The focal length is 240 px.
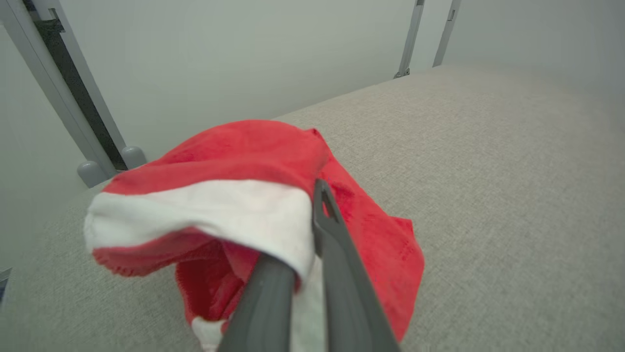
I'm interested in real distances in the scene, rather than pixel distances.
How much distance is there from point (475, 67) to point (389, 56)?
1.476 feet

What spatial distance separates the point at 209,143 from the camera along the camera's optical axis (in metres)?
0.120

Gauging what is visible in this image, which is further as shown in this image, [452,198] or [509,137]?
[509,137]

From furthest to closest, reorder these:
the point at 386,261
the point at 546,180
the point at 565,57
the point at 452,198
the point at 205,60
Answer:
the point at 565,57 → the point at 205,60 → the point at 546,180 → the point at 452,198 → the point at 386,261

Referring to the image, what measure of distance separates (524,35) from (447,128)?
2.115 ft

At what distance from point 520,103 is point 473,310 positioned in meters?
0.389

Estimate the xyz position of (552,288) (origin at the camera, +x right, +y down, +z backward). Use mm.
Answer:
(164, 76, -150)

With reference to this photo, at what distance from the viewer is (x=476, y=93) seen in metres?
0.401

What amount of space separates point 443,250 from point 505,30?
852 mm

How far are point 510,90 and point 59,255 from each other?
25.99 inches

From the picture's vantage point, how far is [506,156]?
257mm

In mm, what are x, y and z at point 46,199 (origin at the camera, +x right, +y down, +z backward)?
(-509, 48, -434)

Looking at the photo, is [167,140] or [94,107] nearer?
[94,107]

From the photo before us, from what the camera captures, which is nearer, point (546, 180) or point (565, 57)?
point (546, 180)

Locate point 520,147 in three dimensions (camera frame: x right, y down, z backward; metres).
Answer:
(0.249, -0.033, -0.272)

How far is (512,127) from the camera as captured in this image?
1.009 ft

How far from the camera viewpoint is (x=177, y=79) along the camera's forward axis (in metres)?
0.491

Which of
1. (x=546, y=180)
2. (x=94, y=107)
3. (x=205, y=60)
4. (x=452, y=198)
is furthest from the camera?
(x=205, y=60)

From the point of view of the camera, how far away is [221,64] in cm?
53.4

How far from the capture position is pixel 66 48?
0.356 meters

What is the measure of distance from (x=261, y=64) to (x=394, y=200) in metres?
0.532

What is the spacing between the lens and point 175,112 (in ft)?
1.713

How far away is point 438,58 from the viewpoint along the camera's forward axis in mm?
879
